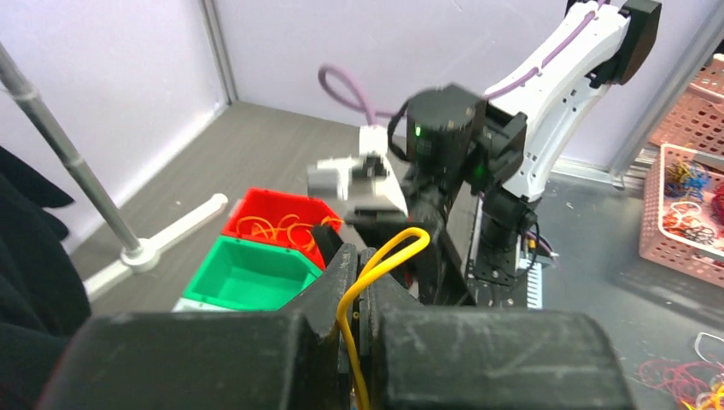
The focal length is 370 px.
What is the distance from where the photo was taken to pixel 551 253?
0.694 metres

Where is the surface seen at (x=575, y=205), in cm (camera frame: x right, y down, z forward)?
(45.9, -0.4, 78.4)

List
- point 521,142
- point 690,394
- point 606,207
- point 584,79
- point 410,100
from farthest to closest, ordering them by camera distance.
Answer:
point 606,207 > point 690,394 > point 584,79 > point 521,142 > point 410,100

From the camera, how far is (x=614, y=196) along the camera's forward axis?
80.3 centimetres

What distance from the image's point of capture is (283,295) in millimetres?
629

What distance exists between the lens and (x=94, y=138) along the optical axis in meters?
0.701

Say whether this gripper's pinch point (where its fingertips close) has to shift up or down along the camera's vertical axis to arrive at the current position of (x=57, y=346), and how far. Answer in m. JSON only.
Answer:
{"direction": "down", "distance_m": 0.085}

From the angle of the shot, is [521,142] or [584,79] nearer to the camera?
[521,142]

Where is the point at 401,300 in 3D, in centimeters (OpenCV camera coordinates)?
(0.9, 2.2, 8.7)

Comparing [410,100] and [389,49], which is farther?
[389,49]

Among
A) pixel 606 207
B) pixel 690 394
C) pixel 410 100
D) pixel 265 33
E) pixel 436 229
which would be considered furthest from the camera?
pixel 265 33

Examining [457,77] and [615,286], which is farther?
[457,77]

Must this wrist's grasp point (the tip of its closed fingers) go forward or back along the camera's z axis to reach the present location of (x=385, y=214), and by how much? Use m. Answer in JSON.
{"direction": "forward", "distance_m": 0.146}

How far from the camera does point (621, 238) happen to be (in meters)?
0.723

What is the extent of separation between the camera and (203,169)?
84.6 cm

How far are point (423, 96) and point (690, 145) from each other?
87.9 cm

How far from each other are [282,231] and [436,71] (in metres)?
0.492

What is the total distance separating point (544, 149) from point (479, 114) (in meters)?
0.282

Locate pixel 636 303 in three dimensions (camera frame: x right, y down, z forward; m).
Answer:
(0.472, 0.165, 0.626)

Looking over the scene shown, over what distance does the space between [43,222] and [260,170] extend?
16.01 inches

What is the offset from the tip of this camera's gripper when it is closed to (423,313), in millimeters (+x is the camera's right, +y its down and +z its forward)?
(8, -8, -115)

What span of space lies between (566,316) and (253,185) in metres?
0.822

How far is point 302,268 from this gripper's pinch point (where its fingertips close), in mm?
483

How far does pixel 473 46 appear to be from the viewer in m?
0.770

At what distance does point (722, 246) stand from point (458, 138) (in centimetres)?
70.0

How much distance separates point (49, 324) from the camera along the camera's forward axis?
507mm

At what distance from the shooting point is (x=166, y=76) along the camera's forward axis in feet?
2.716
